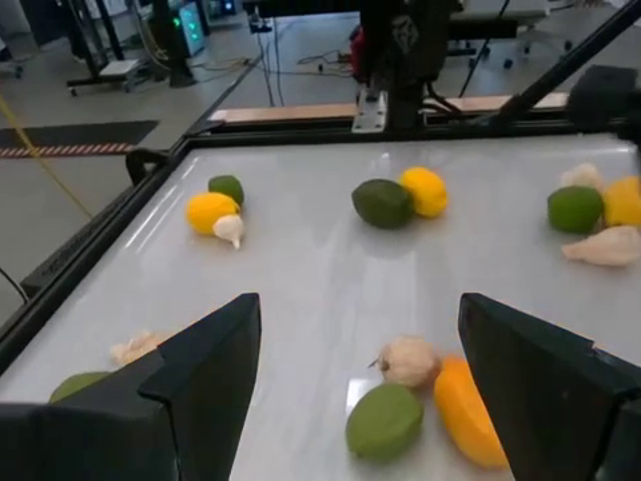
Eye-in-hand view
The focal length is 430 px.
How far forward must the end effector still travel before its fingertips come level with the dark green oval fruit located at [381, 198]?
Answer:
The dark green oval fruit located at [381, 198]: 37.2 centimeters.
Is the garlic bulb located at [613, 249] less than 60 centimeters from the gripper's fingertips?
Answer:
yes
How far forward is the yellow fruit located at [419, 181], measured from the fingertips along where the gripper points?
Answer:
Approx. 39.6 centimeters.
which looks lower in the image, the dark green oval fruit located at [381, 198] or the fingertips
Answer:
The fingertips are lower in the image.
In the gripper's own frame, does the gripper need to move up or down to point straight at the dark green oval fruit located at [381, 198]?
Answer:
For pointing at the dark green oval fruit located at [381, 198], the required vertical shift in the gripper's own frame is down.
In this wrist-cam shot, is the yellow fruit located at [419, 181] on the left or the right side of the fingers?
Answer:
Pretty sure it's right.
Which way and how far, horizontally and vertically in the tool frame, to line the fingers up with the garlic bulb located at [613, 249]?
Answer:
The sideways and vertical offset from the gripper's axis to the garlic bulb located at [613, 249] is 26.2 centimeters right and 8.5 centimeters down.
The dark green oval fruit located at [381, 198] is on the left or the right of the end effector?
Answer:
Should be right.
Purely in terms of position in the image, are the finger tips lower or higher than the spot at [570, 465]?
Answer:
The finger tips are higher in the image.
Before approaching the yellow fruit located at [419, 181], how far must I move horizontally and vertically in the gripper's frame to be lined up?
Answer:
The alignment correction needed for the yellow fruit located at [419, 181] in the tool frame is 10.1 centimeters right and 4.5 centimeters down.
